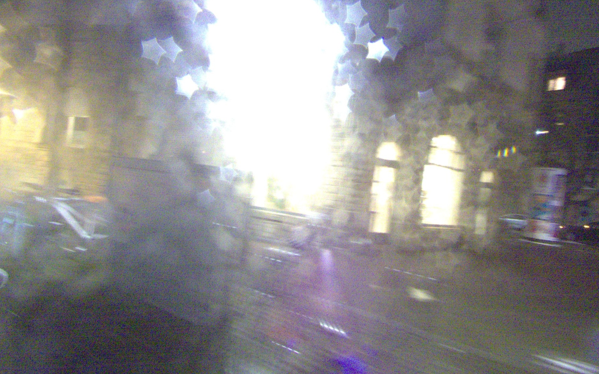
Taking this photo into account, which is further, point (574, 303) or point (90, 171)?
point (90, 171)

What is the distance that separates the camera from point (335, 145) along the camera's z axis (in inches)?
285

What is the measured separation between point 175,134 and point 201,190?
7191mm

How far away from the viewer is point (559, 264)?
915cm

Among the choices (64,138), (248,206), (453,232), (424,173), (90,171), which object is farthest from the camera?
(90,171)

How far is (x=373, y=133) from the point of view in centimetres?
705

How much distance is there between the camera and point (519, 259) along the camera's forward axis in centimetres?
910

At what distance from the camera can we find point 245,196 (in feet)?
11.0

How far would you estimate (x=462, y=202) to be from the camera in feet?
34.0

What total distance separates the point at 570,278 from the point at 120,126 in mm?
13021

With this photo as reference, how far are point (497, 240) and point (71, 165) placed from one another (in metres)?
15.4

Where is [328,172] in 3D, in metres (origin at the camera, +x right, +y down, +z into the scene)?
(0.68, -0.33, 7.28)

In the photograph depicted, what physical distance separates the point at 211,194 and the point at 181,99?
24.5ft

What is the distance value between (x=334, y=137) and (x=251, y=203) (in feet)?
13.9

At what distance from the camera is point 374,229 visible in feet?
24.8

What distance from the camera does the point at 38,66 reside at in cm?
1102

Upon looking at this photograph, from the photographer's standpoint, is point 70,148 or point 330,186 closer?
point 330,186

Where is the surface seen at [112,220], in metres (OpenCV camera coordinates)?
(-2.17, 0.37, 3.66)

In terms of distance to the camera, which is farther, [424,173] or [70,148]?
[70,148]

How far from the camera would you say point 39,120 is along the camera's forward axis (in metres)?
11.0

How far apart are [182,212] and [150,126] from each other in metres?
7.59

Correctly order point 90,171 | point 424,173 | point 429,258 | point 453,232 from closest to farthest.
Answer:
point 429,258, point 424,173, point 453,232, point 90,171

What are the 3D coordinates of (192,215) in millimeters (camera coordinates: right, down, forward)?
(-1065, 278, 3137)
